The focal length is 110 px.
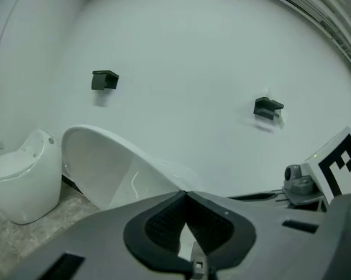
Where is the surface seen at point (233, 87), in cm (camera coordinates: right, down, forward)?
(36.6, -33.7, 59.8)

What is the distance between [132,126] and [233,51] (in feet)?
2.868

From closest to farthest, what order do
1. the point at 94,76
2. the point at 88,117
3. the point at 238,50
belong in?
the point at 238,50 → the point at 94,76 → the point at 88,117

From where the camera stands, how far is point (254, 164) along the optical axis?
63.4cm

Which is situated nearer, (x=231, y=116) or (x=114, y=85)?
(x=231, y=116)

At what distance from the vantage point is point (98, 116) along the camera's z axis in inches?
29.43

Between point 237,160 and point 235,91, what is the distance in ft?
1.496

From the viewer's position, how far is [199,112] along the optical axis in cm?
64.7

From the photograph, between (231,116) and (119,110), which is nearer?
(231,116)

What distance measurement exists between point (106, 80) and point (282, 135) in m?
1.313

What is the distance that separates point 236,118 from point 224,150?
0.218 m

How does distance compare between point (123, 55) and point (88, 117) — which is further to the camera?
point (88, 117)

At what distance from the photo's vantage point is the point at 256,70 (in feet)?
1.817

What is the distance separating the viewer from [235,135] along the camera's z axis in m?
0.633

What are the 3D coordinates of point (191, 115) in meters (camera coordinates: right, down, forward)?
(0.099, -0.154, 0.655)

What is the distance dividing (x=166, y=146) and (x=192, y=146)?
166mm

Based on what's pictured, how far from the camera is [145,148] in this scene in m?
0.720

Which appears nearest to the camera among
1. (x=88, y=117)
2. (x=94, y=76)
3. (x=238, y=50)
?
(x=238, y=50)

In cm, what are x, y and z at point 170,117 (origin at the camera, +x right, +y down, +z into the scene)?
(-3.0, -13.8, 67.4)

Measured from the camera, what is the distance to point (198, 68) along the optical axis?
24.01 inches

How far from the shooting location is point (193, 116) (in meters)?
0.654

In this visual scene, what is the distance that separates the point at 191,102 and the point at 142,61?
0.465 meters

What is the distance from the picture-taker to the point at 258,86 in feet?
1.871
